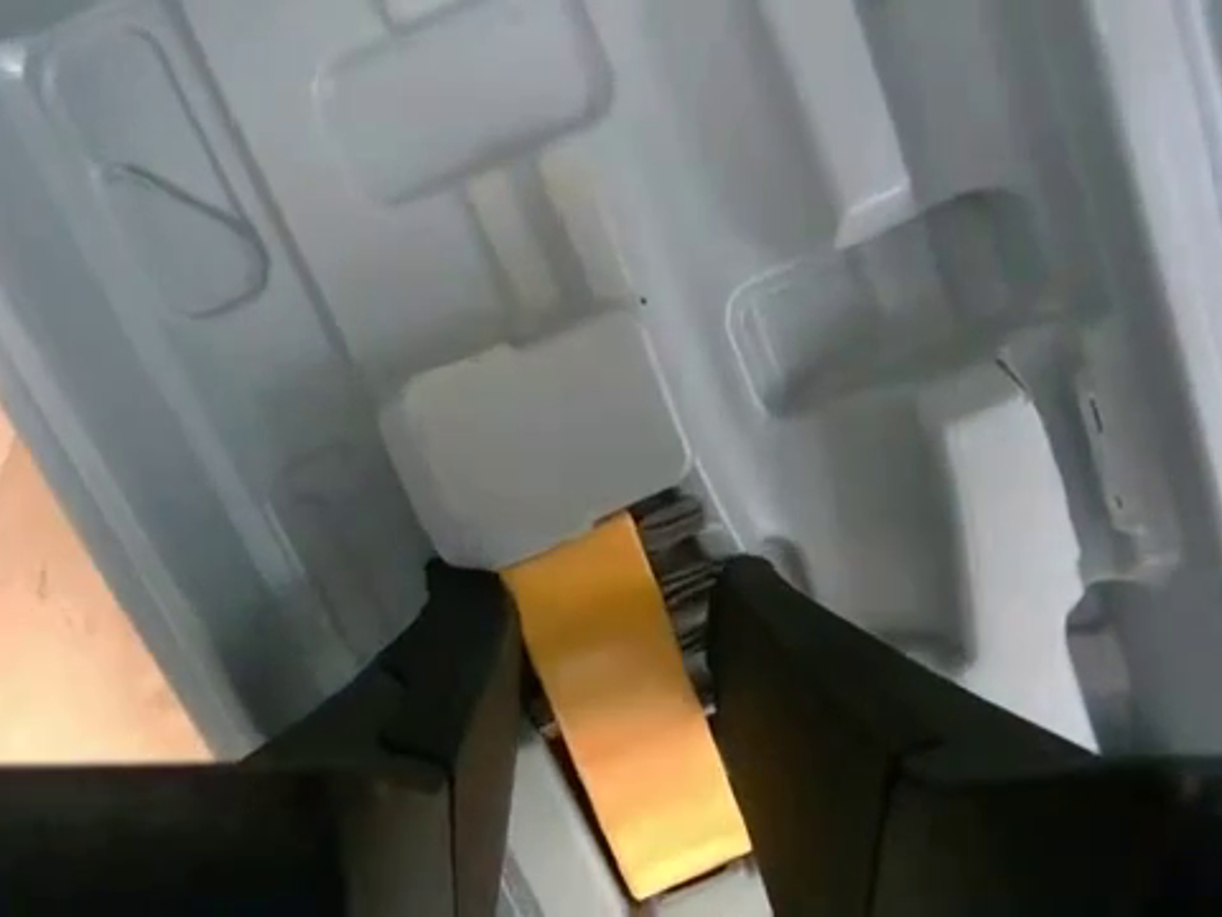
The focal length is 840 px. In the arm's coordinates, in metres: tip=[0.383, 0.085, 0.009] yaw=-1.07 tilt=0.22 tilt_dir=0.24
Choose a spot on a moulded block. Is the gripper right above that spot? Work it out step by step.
Moulded block: pixel (520, 447)
Going straight down, the gripper lands at: (635, 597)
Error right in the image ≈ -0.015 m
Error up in the image ≈ 0.022 m
Image right, in the arm's axes = (cos(yaw), sin(yaw)) = (cos(-1.07), sin(-1.07)) = (0.480, -0.877)
Image up, in the arm's axes = (-sin(yaw), cos(yaw)) = (0.877, 0.480)
Move = error right · image right + error up · image up = -0.015 · (0.480, -0.877) + 0.022 · (0.877, 0.480) = (0.012, 0.024) m
Goal = tip + move = (0.383, 0.085) + (0.012, 0.024) = (0.395, 0.109) m
Length of the move = √(0.012² + 0.024²) = 0.027 m
Lined up (within 0.02 m)? 0.027 ≥ 0.02, so no
